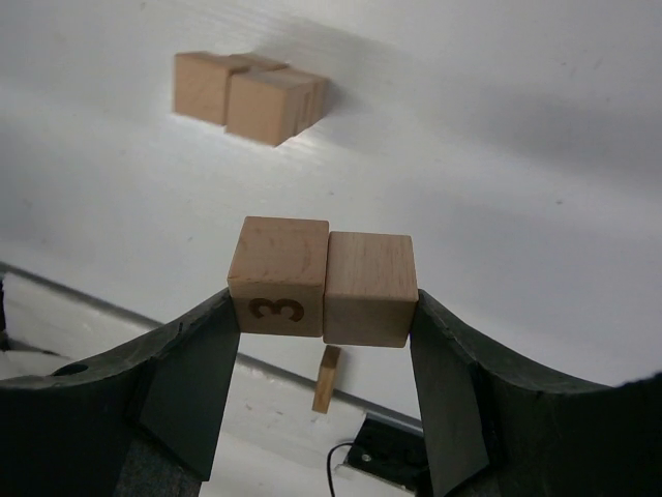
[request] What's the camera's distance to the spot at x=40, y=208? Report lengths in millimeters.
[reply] 377
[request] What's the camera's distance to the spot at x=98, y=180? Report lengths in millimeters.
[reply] 350
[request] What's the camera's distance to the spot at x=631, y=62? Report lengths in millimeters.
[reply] 240
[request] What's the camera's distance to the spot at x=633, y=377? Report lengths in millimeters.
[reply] 335
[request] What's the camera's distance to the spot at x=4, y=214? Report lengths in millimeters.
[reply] 389
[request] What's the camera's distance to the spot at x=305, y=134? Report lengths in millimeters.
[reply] 298
